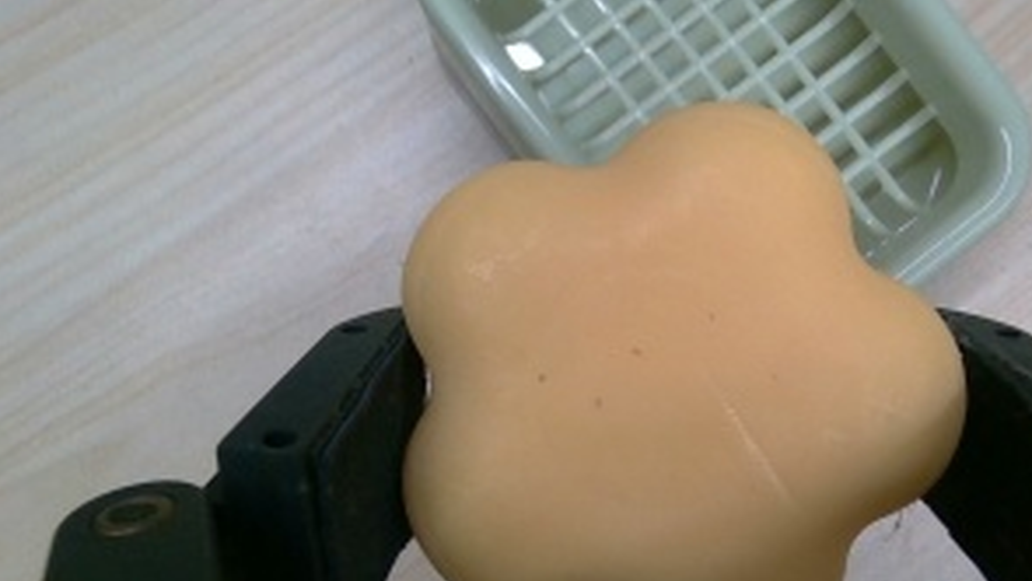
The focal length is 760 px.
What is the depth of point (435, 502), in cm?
8.0
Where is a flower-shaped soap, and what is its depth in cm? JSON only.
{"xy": [697, 404], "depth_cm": 7.8}
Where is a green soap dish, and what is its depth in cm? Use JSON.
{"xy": [592, 33], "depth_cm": 17.2}
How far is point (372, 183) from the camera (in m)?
0.182
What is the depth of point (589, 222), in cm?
8.1
